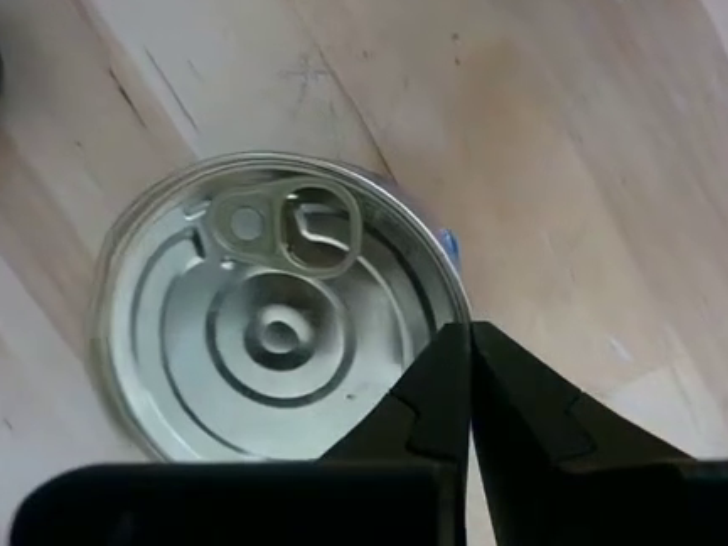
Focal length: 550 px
**Question:** Between point (125,236) and point (678,422), how much farther out is the latter in metres?
**Answer:** 0.03

**Question:** How long would a straight line from point (101,437) to point (125,236) be in metres?
**Answer:** 0.10

**Question:** Point (101,437) vs point (540,224), which is nearer the lens?
**Answer:** point (540,224)

**Question:** What depth does the camera see point (457,24) at in metres?
**Answer:** 0.14

**Question:** From where this photo was taken, how far away is point (29,14) in metres?
**Answer:** 0.16

**Question:** What's the distance from my viewpoint to point (287,56) in metres?
**Answer:** 0.15

**Question:** I'd like to know the distance between point (287,56) and point (457,24). (Unit: metres)
**Answer:** 0.05

